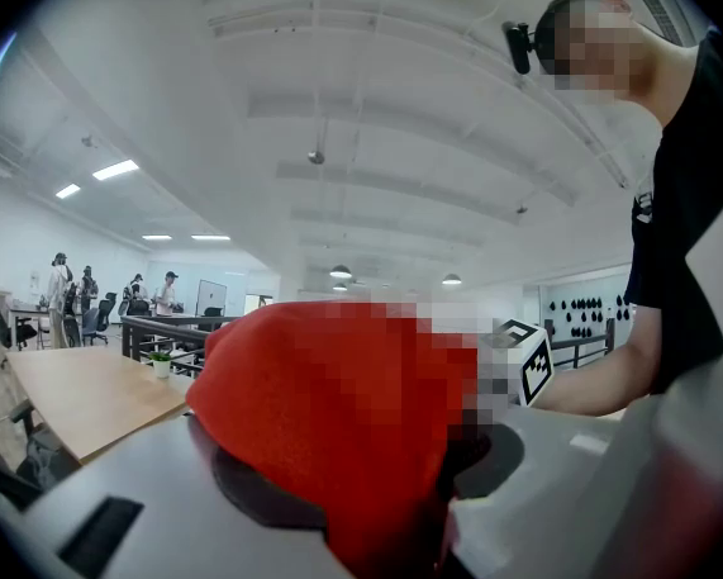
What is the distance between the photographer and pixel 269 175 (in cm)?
314.7

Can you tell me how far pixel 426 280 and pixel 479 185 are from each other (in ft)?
13.209

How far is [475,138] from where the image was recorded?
6.666 feet

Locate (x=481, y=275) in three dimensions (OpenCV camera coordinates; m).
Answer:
(3.760, -0.442, 5.363)

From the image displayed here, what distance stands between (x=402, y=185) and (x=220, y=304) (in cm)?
553.8

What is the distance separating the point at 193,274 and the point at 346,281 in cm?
515.0

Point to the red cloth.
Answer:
[334, 408]

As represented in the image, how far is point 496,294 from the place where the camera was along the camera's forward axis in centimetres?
483.8

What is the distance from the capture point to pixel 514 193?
2.944 meters

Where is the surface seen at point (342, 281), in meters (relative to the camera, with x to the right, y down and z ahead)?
(-0.746, -0.296, 7.467)

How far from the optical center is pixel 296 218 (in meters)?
4.577

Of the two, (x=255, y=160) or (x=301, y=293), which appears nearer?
(x=255, y=160)

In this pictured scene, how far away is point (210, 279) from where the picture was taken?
487.6cm

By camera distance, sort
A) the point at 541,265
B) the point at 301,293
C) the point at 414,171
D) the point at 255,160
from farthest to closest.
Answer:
1. the point at 301,293
2. the point at 541,265
3. the point at 414,171
4. the point at 255,160

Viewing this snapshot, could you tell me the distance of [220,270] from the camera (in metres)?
5.094

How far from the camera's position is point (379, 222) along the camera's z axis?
15.515ft

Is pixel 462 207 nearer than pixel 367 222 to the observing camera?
Yes

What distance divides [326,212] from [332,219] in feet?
0.827
